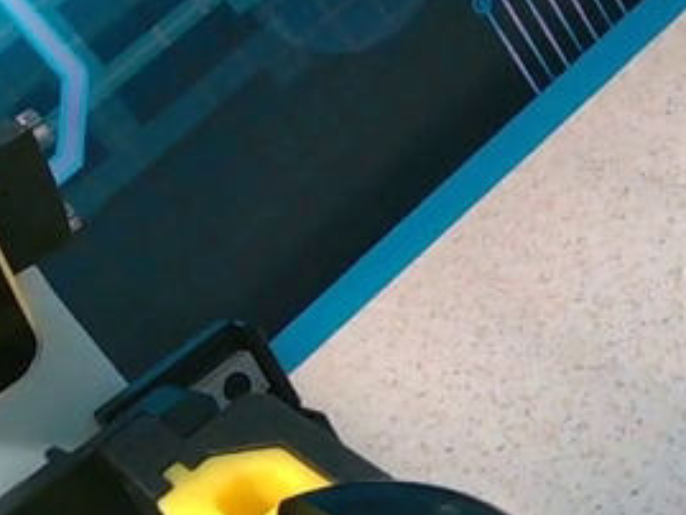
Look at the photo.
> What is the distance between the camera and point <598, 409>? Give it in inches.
~21.0 inches
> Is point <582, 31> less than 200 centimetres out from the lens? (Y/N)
Y
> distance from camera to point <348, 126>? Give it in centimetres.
~79.9 centimetres
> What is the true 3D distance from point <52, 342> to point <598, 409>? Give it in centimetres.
~40.3 centimetres
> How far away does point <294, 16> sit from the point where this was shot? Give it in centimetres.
~75.8 centimetres
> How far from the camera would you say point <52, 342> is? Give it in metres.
~0.182 metres
